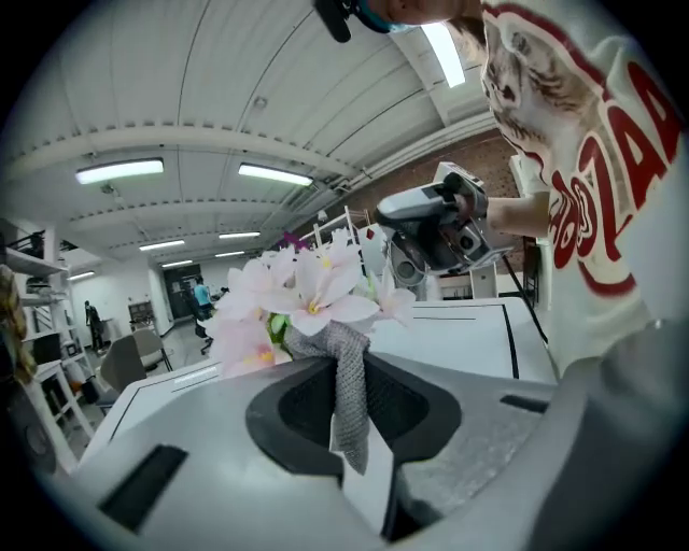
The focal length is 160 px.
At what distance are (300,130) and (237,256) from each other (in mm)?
4892

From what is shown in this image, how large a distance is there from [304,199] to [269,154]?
1656mm

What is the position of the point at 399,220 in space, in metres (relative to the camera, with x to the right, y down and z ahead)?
(0.059, -0.058, 0.171)

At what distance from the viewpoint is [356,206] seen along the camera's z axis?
3.49m

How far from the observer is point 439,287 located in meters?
2.54

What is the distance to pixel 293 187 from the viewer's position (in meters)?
3.39

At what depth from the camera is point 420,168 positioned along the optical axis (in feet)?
7.97

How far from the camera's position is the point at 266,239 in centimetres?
532.3

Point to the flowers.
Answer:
(296, 296)

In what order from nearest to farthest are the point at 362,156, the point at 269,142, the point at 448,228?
the point at 448,228 → the point at 269,142 → the point at 362,156

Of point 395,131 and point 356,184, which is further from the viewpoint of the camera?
point 356,184

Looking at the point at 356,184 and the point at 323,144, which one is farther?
the point at 356,184

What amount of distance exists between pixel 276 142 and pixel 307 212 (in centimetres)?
252.4

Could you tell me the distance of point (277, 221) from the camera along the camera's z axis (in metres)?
4.76

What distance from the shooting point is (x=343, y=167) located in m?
2.87

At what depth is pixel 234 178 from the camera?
237.5 centimetres

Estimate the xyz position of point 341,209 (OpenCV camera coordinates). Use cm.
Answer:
(-11.2, -152.4, 377.8)

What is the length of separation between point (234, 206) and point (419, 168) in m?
3.99
